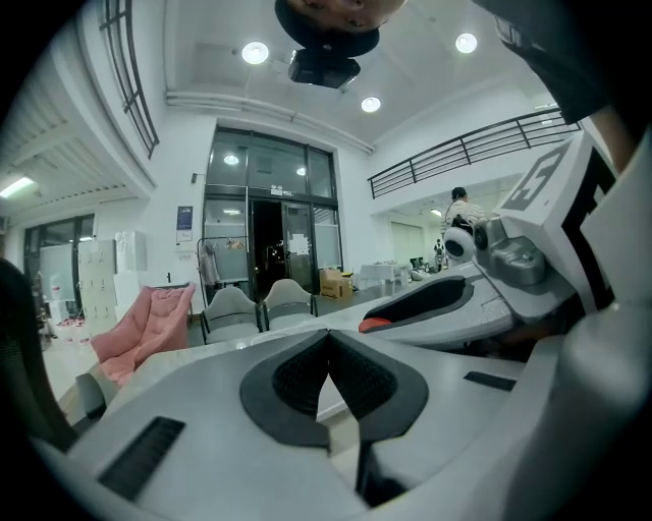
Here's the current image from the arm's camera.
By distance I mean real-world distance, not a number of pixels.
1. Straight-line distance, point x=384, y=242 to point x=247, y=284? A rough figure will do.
4.6 m
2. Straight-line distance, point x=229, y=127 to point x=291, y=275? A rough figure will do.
4.2 m
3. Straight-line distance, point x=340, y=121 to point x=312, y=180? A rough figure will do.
2.4 m
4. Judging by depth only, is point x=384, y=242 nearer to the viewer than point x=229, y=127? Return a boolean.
false
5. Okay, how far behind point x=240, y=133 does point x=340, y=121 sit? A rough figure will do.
1.0 m
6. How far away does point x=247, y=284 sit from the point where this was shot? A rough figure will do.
3.2 m
